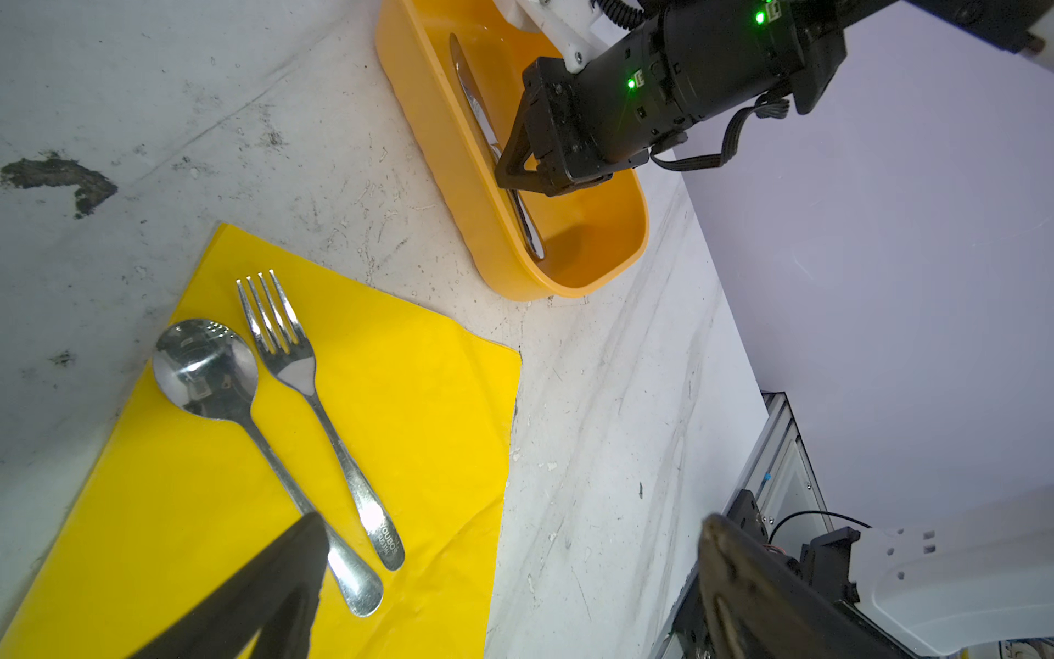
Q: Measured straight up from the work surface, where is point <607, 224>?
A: Around 3.0 cm
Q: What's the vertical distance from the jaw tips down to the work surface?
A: Around 14.8 cm
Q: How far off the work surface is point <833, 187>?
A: Around 13.8 cm
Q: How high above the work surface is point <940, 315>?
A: Around 19.0 cm
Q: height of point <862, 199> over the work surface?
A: Around 15.9 cm
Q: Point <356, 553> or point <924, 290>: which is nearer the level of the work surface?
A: Point <356, 553>
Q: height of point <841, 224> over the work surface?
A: Around 13.4 cm
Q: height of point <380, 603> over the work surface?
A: Around 0.0 cm
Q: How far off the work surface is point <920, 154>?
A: Around 21.3 cm
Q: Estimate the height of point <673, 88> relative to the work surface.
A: Around 15.6 cm
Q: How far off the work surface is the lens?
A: Around 23.2 cm
